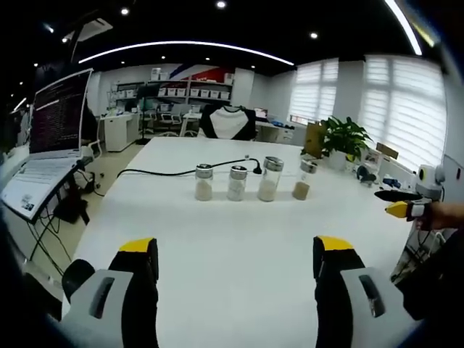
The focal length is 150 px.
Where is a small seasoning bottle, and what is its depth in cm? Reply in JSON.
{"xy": [237, 177], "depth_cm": 39.3}
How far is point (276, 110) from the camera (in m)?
4.70
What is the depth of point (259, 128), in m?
3.96
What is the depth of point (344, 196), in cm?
52.7
